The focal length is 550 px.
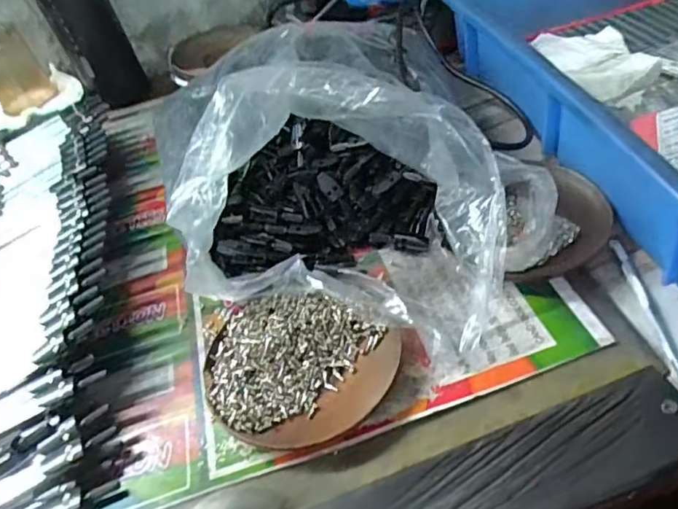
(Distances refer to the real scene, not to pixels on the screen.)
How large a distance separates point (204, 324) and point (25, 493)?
133mm

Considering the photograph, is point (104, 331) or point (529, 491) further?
point (104, 331)

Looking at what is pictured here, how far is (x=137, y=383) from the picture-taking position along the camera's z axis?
1.147ft

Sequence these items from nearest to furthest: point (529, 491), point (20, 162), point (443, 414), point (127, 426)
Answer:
point (529, 491), point (443, 414), point (127, 426), point (20, 162)

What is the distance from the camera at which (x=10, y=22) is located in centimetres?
57.9

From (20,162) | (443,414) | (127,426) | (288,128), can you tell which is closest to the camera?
(443,414)

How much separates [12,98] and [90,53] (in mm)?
96

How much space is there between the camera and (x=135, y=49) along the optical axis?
62.8 centimetres

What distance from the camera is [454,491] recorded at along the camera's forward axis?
10.28 inches

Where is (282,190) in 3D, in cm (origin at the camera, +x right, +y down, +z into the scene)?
(-4.3, -4.9, 42.6)

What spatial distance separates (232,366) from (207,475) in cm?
5.9

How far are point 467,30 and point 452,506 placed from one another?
407 mm

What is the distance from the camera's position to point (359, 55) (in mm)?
411

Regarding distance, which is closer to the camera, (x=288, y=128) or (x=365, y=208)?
(x=365, y=208)

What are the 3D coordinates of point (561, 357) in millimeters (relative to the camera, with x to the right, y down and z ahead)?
(127, 59, 308)

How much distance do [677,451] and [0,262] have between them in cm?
45.1

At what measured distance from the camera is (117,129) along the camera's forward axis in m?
0.572

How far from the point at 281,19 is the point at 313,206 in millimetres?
316

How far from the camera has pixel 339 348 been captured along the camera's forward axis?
1.080 feet

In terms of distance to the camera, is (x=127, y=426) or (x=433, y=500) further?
(x=127, y=426)

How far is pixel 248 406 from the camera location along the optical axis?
0.306 m

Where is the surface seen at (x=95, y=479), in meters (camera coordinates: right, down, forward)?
(-0.130, 0.121, 0.304)

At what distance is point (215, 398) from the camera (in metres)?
0.310
